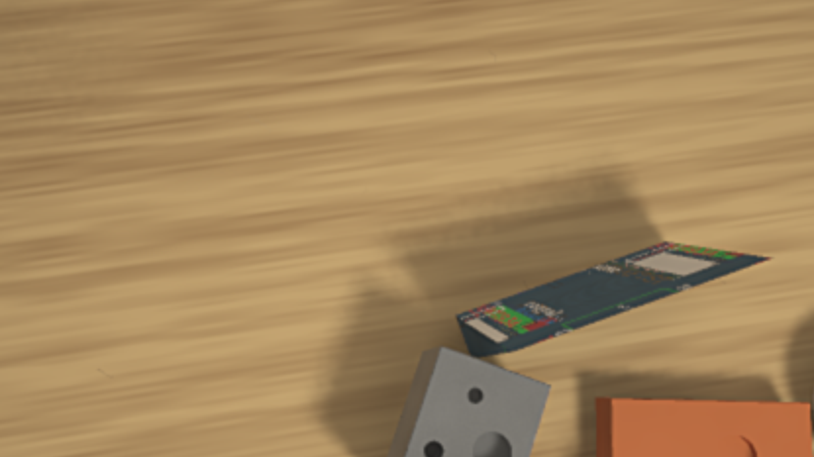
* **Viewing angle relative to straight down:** 15 degrees
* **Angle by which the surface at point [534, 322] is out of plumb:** 18 degrees
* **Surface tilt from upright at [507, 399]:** 90 degrees
